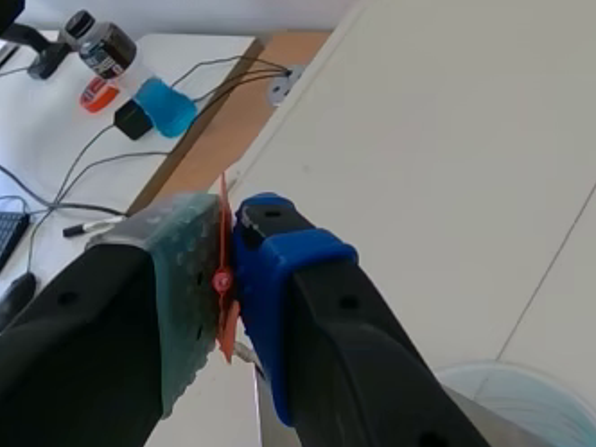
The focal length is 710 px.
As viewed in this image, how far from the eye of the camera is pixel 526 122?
40.1cm

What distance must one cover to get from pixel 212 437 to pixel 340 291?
13.10 inches

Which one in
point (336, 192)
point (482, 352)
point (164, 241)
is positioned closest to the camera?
point (164, 241)

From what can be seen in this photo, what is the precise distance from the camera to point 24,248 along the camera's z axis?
1139 millimetres

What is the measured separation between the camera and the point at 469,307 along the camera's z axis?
356 mm

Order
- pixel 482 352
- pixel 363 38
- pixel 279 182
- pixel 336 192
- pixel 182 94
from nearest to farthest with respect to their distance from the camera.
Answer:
pixel 482 352 → pixel 336 192 → pixel 279 182 → pixel 363 38 → pixel 182 94

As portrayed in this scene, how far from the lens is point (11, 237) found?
116.3cm

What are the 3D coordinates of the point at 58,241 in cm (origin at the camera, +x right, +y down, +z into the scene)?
(-37.0, 2.7, 108.5)

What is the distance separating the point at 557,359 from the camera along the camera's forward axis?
0.315 metres

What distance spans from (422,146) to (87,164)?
0.855 meters

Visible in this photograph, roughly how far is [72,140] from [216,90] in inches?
13.61

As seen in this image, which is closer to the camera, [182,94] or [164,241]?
[164,241]

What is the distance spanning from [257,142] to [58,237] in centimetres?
65.6

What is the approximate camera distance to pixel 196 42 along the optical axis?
1208mm

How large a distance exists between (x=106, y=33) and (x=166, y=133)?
0.599 feet

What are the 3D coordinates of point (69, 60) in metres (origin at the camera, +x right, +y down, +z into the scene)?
(-0.502, -0.359, 1.530)

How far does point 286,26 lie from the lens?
1069mm

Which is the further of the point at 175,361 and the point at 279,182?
the point at 279,182

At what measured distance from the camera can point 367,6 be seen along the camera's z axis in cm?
56.0

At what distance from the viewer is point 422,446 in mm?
67

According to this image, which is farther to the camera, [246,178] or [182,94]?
[182,94]

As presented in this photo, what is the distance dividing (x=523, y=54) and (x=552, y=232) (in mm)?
135

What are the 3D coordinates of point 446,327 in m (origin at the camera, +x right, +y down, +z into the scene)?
(0.075, 0.052, 0.357)
